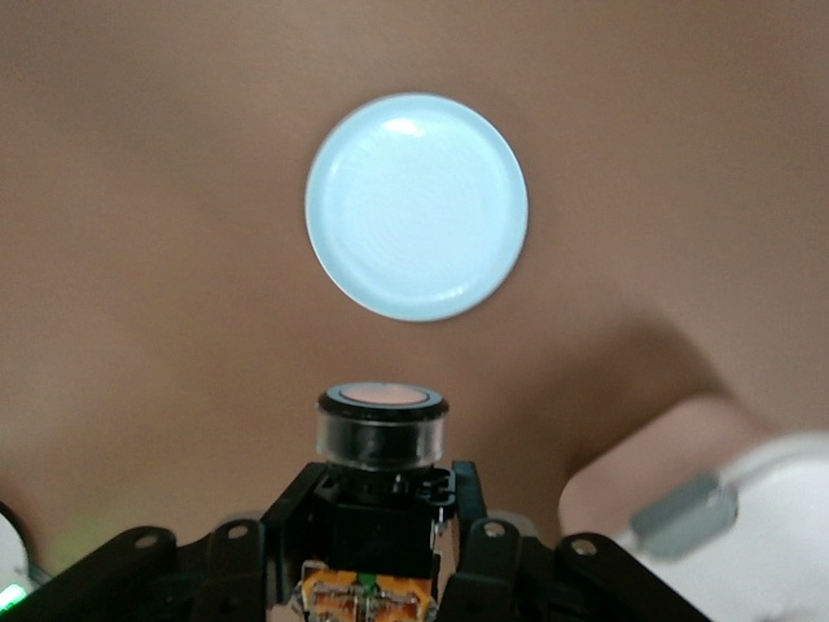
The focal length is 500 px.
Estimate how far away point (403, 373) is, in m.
0.476
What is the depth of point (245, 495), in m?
0.519
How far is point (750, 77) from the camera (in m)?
0.398
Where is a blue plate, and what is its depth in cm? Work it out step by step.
Pixel: (416, 195)
Edge pixels: (336, 126), (497, 287)
Size in the image = √((497 − 336)² + (287 − 126)²) = 228 px
Real size ≈ 19.0 cm
Distance from the camera = focal length × real size ÷ size in the image = 500 × 19.0 ÷ 228 = 41.7 cm
